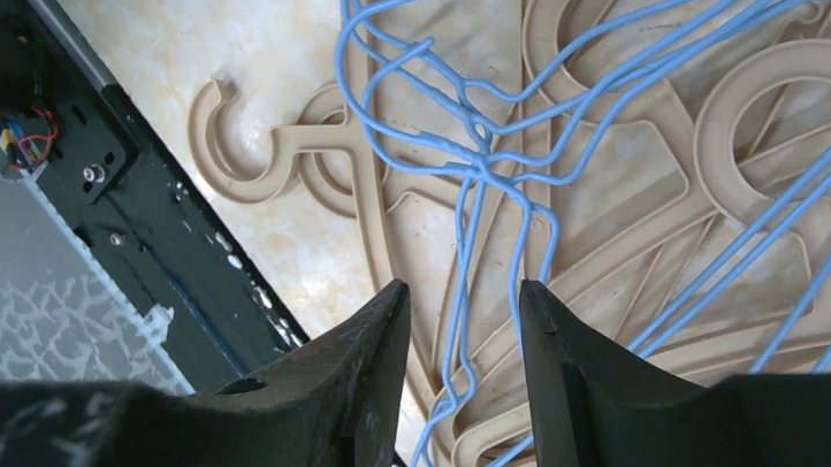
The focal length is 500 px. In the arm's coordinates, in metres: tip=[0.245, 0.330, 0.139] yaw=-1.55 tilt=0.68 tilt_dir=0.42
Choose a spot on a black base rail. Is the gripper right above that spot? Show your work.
Black base rail: pixel (107, 205)
Going straight down, the gripper lands at: (538, 206)
Offset right in the picture ~ -0.316 m
Offset up in the picture ~ -0.022 m
Picture right, in the arm's axes = (cos(yaw), sin(yaw)) = (cos(-1.55), sin(-1.55)) = (0.021, -1.000)
Picture up, in the arm's axes = (-sin(yaw), cos(yaw)) = (1.000, 0.021)
Move = offset right * picture right + offset up * picture up = -0.316 * (0.021, -1.000) + (-0.022) * (1.000, 0.021) = (-0.029, 0.316) m
New position = tip + move = (0.245, 0.330) + (-0.029, 0.316) = (0.216, 0.646) m
Distance to move = sqrt((-0.029)**2 + 0.316**2) = 0.317 m
Lined up (within 0.02 m)? 0.317 >= 0.02, so no
